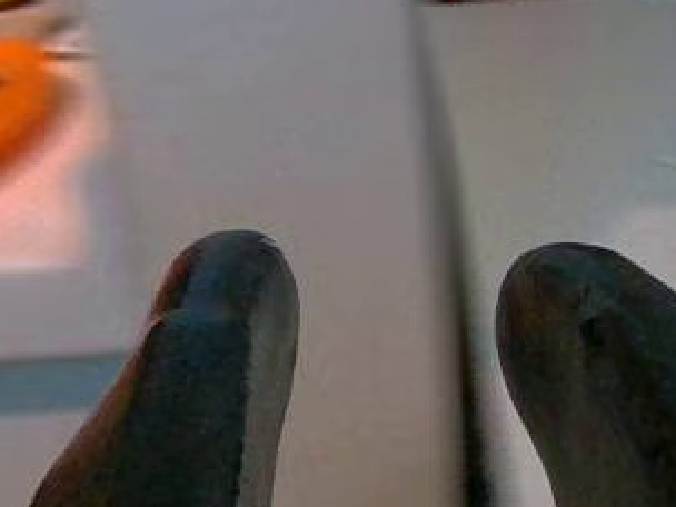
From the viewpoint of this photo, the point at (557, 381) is 8.6cm away.
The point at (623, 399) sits 7.2cm from the camera.
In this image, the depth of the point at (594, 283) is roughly 8.5cm.
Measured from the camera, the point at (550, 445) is 9.1cm away.
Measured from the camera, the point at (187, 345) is 7.4cm away.
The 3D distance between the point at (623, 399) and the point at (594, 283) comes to 1.6cm.
